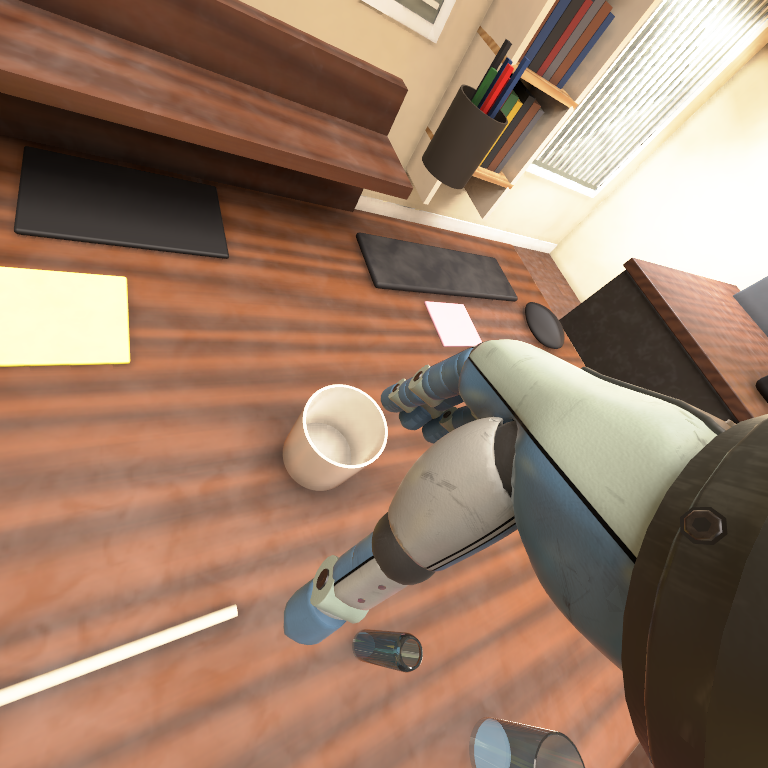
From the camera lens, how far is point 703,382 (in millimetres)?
1190

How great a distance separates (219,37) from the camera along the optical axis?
430 mm

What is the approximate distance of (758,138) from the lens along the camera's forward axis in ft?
6.499

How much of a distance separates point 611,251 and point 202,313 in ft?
9.944

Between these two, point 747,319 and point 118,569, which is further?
point 747,319

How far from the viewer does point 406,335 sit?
0.605 meters

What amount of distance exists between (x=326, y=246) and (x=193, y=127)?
259 millimetres

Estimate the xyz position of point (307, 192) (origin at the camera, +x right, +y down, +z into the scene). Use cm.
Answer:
(-13.7, -34.3, 64.3)

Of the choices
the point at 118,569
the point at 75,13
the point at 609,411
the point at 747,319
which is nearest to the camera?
the point at 609,411

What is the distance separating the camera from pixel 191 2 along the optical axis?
0.398 meters

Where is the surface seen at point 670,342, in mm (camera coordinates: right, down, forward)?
(1004, -145, 1260)

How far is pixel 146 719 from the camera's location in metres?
0.268

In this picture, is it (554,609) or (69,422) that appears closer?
(69,422)

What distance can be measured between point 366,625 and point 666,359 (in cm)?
140.4

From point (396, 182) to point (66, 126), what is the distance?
0.432m

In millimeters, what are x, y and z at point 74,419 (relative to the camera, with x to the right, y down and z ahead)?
(-291, 33, 338)

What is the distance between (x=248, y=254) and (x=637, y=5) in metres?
1.899

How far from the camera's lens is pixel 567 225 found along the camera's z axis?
2806 mm

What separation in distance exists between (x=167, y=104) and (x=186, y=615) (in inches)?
20.00

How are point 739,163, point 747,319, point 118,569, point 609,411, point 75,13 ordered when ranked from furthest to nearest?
point 739,163 → point 747,319 → point 75,13 → point 118,569 → point 609,411

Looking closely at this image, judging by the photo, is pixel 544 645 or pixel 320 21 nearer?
pixel 544 645

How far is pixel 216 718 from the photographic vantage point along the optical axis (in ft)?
0.933

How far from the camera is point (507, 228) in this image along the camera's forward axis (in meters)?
2.622
